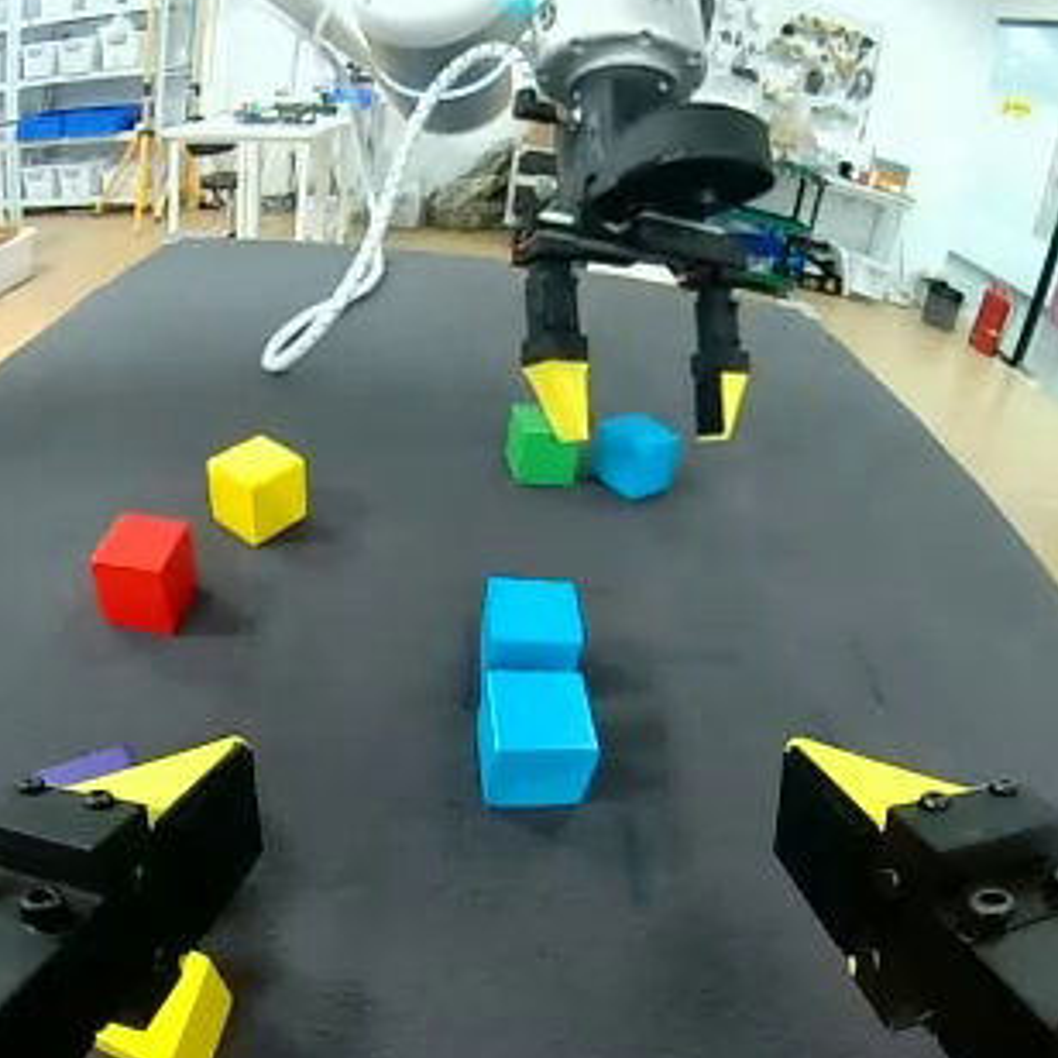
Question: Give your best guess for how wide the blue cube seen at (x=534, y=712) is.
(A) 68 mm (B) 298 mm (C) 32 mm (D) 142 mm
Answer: (C)

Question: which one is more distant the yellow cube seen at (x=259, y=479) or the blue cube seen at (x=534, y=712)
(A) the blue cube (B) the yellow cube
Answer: (B)

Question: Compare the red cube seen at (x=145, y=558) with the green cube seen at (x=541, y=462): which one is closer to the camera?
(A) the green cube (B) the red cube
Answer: (B)

